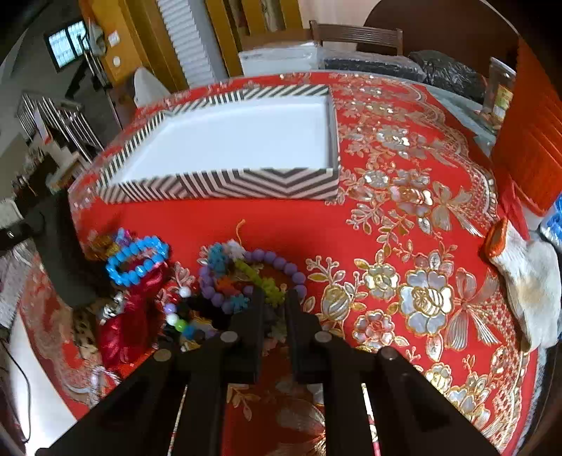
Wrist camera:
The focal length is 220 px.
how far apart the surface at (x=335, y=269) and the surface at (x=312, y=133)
7.2 inches

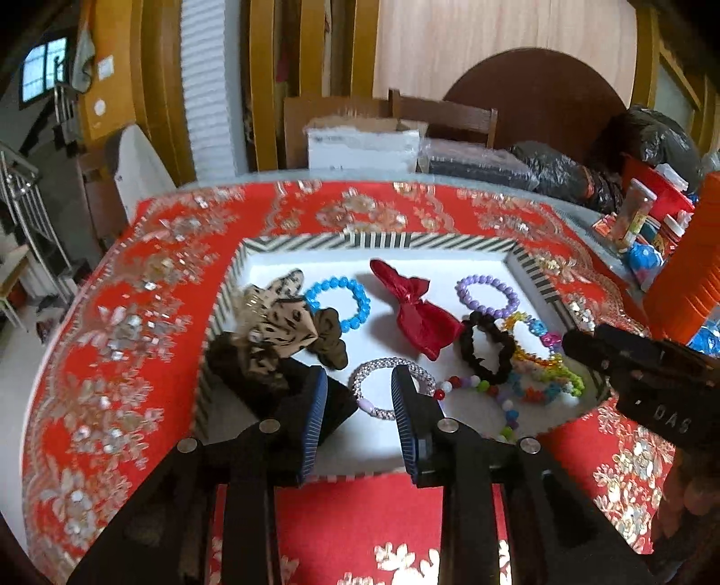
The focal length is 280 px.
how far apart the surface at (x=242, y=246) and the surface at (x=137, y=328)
6.0 inches

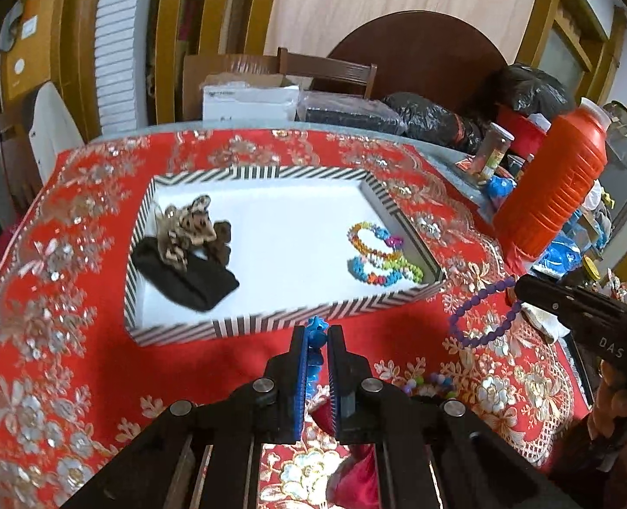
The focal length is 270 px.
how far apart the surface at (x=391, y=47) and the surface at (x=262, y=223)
44.3 inches

